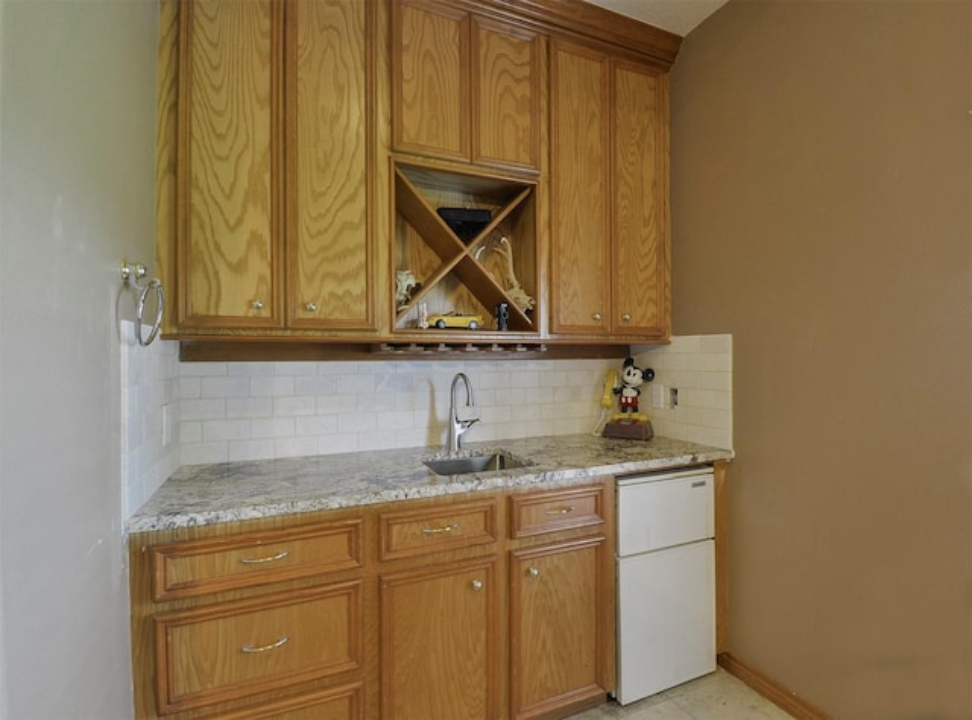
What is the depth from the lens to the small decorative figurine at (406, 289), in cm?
187.8
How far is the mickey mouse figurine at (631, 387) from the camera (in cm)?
240.0
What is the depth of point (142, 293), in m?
1.248
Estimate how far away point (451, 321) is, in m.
1.914
